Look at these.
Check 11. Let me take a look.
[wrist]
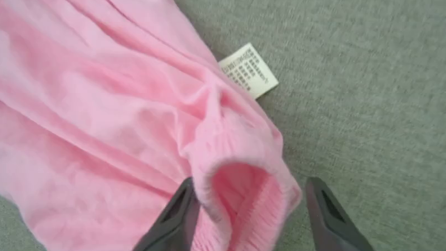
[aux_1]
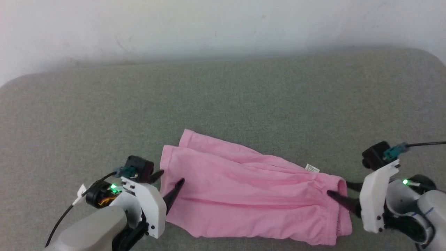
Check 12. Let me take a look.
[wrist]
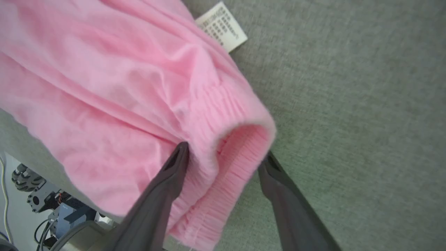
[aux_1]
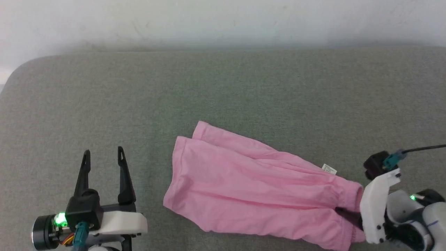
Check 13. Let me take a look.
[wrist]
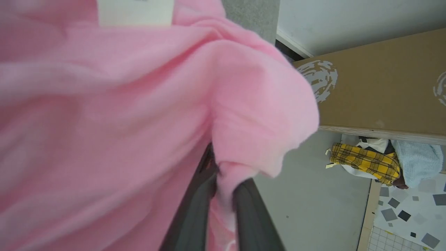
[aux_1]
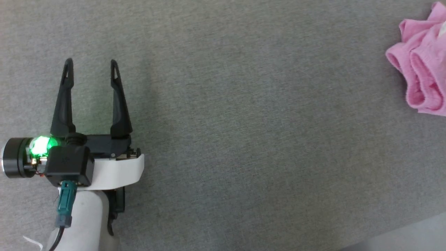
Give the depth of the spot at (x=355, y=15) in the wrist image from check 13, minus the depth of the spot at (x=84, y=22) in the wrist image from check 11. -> 30.1 cm
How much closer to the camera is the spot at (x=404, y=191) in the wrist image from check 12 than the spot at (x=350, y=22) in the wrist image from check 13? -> 38.0 cm
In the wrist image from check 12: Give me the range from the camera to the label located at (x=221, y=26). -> 9.7 cm
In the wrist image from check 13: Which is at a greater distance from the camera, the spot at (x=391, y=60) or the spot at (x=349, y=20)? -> the spot at (x=349, y=20)
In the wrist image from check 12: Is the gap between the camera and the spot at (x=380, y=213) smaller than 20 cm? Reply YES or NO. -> YES
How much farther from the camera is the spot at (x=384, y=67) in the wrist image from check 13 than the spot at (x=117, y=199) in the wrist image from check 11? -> 25.0 cm
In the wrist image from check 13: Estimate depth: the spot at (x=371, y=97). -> 37.8 cm
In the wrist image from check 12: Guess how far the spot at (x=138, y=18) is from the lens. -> 9.4 cm
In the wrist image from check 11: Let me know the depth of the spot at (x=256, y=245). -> 10.5 cm
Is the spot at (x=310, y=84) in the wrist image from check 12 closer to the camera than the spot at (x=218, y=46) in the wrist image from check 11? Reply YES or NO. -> YES
